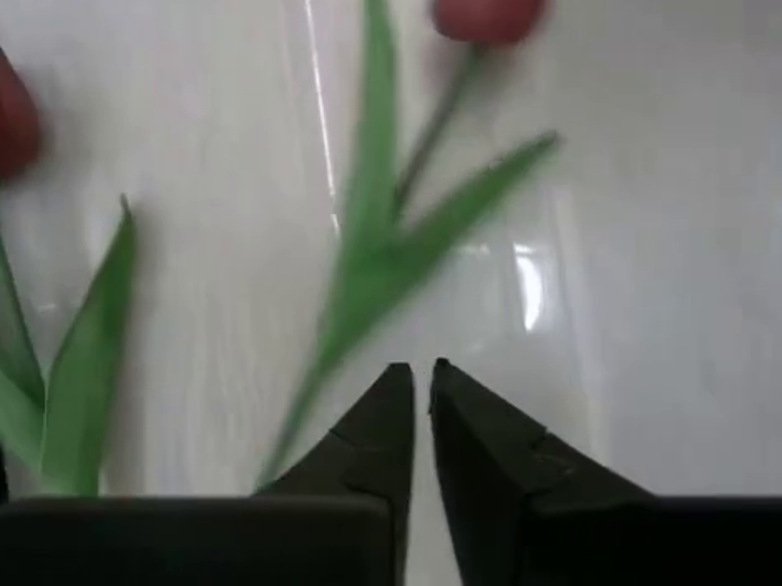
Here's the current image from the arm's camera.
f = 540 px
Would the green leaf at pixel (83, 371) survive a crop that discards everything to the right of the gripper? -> Yes.
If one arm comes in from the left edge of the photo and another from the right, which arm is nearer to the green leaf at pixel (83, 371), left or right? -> Left.
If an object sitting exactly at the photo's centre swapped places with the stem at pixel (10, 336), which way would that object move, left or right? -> Left.
